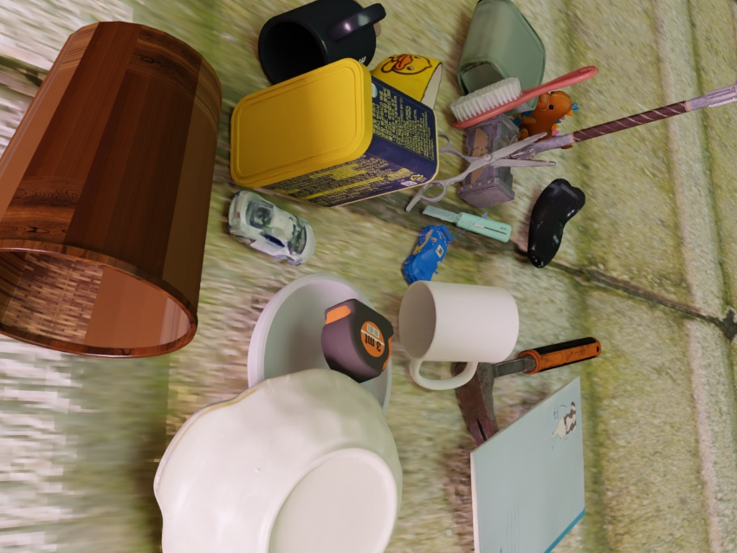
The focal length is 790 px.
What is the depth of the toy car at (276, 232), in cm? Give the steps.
Edges: (229, 206), (313, 252)
Real span across the view: about 7.7 cm
Apparent span = sqrt((313 - 229)^2 + (252 - 206)^2) = 96 px
Distance from the camera = focal length * real span / apparent span = 790 * 7.7 / 96 = 63.4 cm
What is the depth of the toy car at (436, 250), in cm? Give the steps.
Edges: (446, 226), (406, 283)
Real span across the view: about 7.0 cm
Apparent span = sqrt((446 - 406)^2 + (283 - 226)^2) = 70 px
Distance from the camera = focal length * real span / apparent span = 790 * 7.0 / 70 = 79.0 cm
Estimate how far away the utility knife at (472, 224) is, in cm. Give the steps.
Edges: (425, 207), (510, 234)
Real span across the view: about 10.0 cm
Apparent span = sqrt((510 - 425)^2 + (234 - 207)^2) = 89 px
Distance from the camera = focal length * real span / apparent span = 790 * 10.0 / 89 = 88.8 cm
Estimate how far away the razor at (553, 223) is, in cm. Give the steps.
Edges: (571, 184), (528, 260)
Real span across the view: about 11.0 cm
Apparent span = sqrt((571 - 528)^2 + (260 - 184)^2) = 87 px
Distance from the camera = focal length * real span / apparent span = 790 * 11.0 / 87 = 99.9 cm
